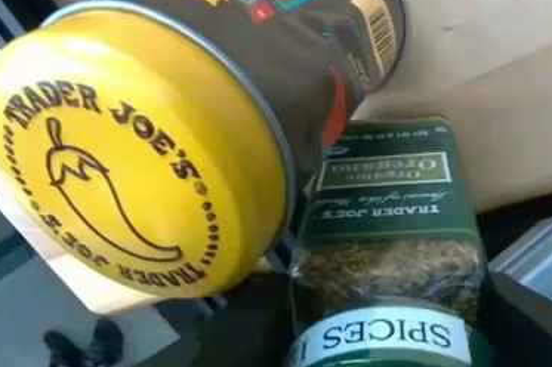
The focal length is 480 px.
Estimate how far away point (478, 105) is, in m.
0.161
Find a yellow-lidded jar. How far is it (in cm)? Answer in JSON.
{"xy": [130, 133], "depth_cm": 6.5}
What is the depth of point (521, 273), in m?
0.150
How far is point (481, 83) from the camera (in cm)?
15.6
